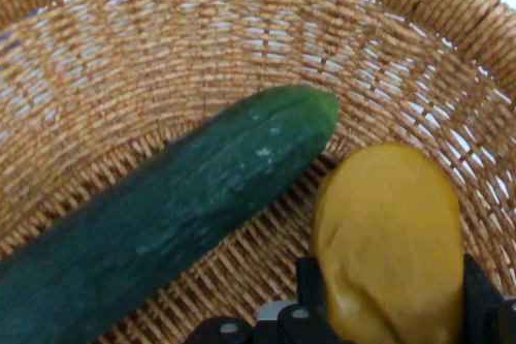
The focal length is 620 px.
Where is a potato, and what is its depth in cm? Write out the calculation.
Location: (388, 255)
Edge pixels: (319, 263), (462, 263)
Apparent size = 462 − 319 = 143 px
Real size ≈ 4.2 cm
Depth = focal length × real size ÷ apparent size = 620 × 4.2 ÷ 143 = 18.2 cm
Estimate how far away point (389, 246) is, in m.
0.182
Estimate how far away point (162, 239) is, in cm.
20.5
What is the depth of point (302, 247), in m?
0.245
